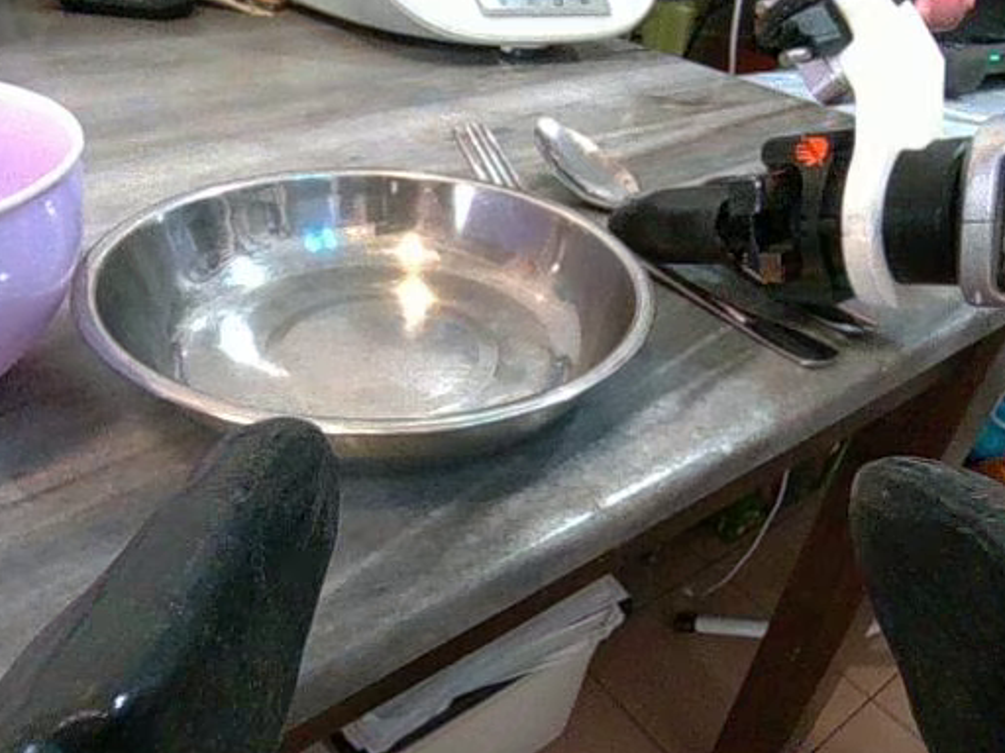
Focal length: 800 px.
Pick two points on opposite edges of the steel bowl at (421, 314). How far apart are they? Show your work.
Actual size ≈ 15.3 cm
Opposite edges: (75, 314), (650, 314)
Size in the image = 650 - 75 = 575 px
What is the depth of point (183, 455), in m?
0.200
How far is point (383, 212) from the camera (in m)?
0.280
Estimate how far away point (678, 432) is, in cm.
23.5
